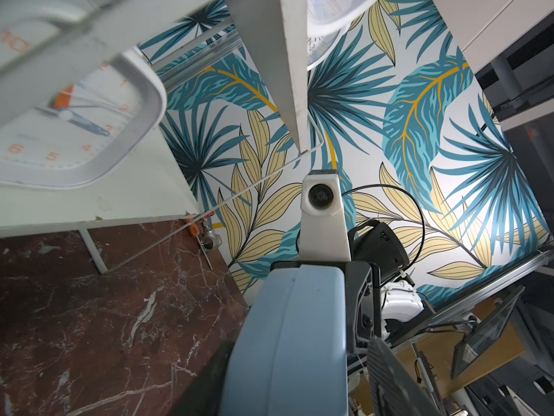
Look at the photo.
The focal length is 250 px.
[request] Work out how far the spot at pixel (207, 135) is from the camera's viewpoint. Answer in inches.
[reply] Estimated at 32.4 in.
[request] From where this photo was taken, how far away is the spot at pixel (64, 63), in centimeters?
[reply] Roughly 6.8 cm from the viewpoint.
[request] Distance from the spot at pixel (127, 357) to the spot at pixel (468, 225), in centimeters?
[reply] Close to 89.1 cm.
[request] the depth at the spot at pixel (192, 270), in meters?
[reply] It's about 0.586 m away.
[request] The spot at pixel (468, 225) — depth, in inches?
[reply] The camera is 28.2 in from the spot at pixel (468, 225).
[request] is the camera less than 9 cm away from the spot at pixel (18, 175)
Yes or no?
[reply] No
